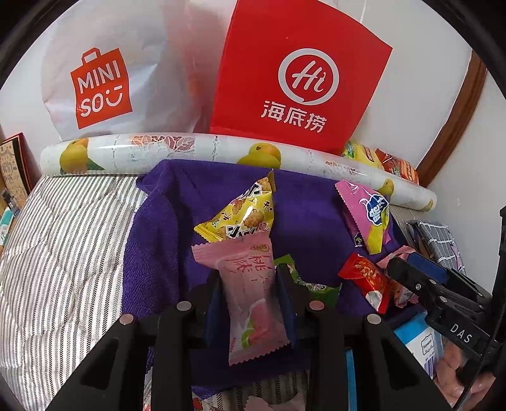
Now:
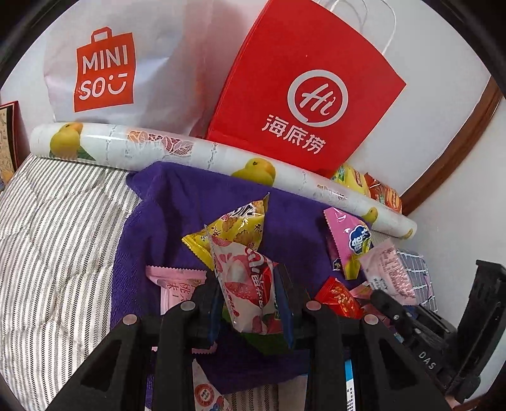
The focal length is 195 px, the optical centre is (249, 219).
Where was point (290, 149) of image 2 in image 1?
[293, 131]
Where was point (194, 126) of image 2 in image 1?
[196, 125]
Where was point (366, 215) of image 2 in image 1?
[382, 188]
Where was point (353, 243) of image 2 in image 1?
[370, 214]
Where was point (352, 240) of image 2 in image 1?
[369, 211]
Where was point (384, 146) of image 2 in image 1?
[389, 118]
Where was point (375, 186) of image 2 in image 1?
[388, 160]
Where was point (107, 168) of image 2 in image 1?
[117, 176]
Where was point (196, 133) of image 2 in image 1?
[199, 131]
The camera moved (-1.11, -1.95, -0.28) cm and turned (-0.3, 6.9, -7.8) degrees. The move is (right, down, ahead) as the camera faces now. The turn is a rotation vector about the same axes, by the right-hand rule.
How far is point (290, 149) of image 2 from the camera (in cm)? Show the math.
In image 1: (293, 131)
Lens distortion: too large to triangulate
Depth by eye ≈ 27.1 cm
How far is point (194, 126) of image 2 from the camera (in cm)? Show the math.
In image 1: (196, 125)
Lens distortion: too large to triangulate
Depth by eye ≈ 25.3 cm
